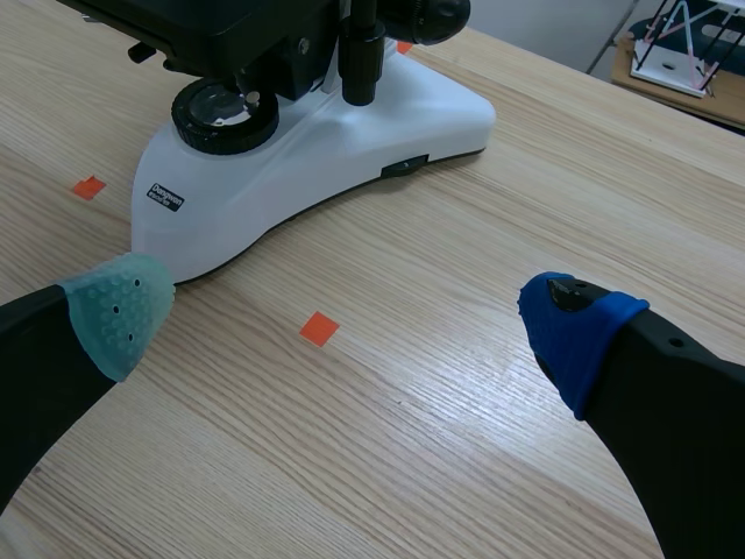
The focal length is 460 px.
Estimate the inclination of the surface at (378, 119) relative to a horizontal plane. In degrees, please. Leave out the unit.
21
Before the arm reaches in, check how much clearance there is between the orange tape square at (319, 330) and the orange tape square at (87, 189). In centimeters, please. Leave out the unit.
19.5
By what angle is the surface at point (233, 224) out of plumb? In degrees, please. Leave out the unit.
5
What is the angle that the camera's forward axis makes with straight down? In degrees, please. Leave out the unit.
31
